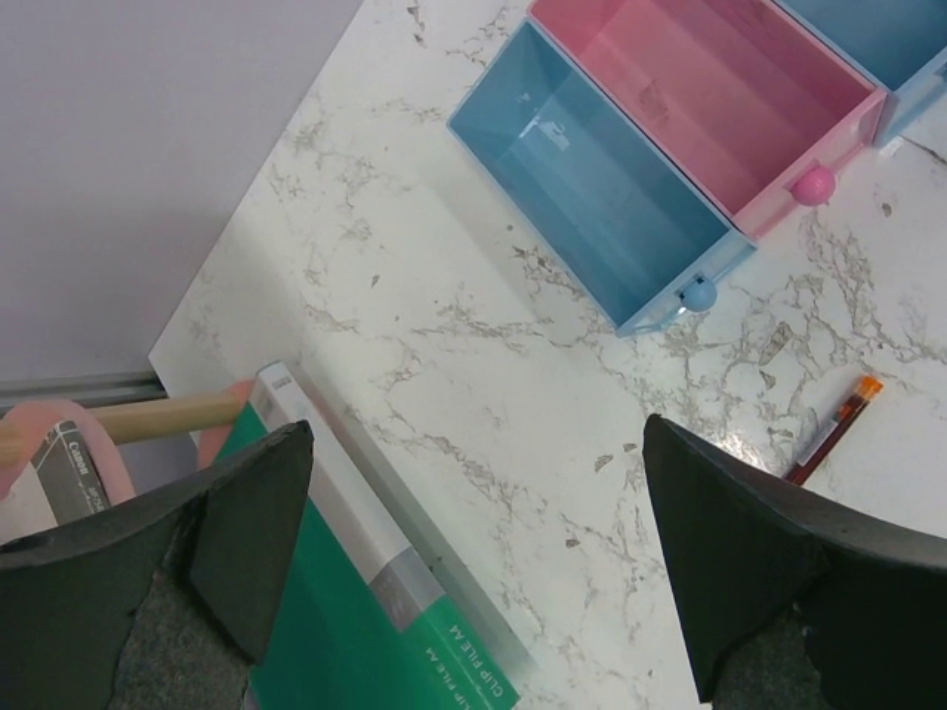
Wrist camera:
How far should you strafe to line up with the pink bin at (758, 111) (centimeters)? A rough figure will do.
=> 16 cm to the right
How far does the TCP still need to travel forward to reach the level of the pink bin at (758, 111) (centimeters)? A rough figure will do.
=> 23 cm
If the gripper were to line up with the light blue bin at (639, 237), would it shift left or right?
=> right
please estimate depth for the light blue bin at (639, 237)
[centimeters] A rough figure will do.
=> 36 cm
